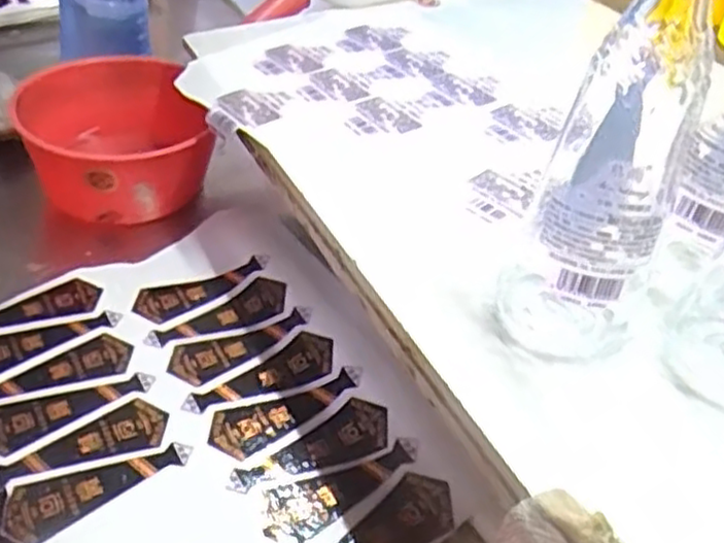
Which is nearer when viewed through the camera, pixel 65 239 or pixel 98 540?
pixel 98 540

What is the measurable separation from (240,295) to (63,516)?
0.204 metres

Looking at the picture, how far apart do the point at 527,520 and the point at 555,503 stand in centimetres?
1.3

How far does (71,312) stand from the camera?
500 millimetres

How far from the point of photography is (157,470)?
0.421 m

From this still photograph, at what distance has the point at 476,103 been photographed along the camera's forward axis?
1.857 ft

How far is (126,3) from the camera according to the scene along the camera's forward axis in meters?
0.751

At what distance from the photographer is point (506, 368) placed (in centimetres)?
36.7

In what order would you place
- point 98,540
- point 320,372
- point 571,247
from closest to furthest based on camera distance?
point 571,247, point 98,540, point 320,372

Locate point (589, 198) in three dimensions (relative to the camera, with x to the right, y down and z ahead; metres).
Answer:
(0.095, -0.031, 0.314)

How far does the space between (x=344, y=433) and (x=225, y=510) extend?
0.090 m

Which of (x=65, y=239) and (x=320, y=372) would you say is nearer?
(x=320, y=372)

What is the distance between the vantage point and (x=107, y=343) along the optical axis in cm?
48.2

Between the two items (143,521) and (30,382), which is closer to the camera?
(143,521)

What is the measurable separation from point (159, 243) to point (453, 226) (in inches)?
10.30

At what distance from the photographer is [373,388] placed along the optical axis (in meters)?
0.475

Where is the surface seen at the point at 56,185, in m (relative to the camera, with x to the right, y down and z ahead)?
(-0.240, -0.067, 0.541)

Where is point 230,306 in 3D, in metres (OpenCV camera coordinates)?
(-0.099, 0.026, 0.534)

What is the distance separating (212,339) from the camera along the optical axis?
1.663ft

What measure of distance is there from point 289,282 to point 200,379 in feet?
0.341

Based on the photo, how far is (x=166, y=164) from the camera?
1.776 feet

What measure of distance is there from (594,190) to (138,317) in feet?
1.089

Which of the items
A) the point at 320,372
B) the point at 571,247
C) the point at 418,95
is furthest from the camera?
the point at 418,95
